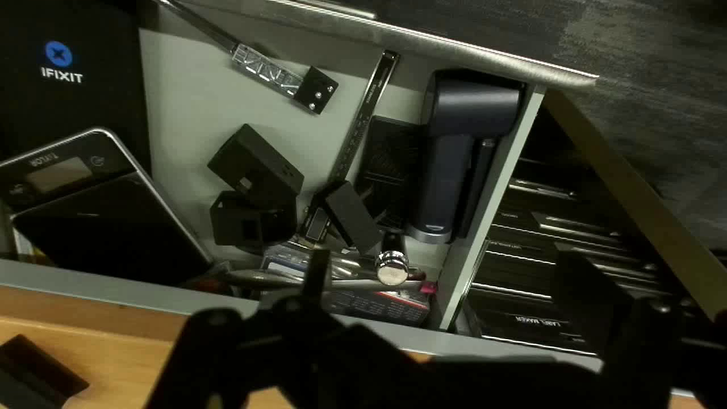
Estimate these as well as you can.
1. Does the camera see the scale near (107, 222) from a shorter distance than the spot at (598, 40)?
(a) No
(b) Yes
b
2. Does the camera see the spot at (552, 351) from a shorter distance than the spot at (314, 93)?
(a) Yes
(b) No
b
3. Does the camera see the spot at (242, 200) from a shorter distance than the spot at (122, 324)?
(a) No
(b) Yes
a
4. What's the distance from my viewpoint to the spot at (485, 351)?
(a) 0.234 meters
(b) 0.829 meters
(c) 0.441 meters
c
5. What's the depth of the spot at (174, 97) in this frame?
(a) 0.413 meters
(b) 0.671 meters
a
